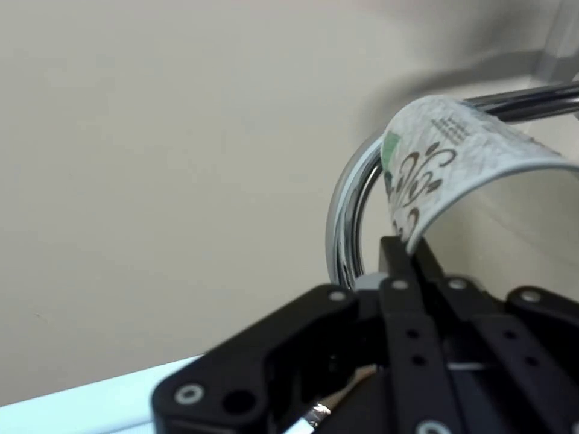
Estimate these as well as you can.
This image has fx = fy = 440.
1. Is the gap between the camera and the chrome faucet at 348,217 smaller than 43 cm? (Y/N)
Y.
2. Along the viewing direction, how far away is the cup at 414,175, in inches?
6.6 in, roughly.
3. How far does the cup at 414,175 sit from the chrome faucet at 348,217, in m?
Close to 0.143 m.
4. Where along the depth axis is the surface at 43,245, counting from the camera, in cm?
Somewhere near 46.6 cm.
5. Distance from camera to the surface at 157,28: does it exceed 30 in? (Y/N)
N.
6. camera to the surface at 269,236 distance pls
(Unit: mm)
528 mm or so.
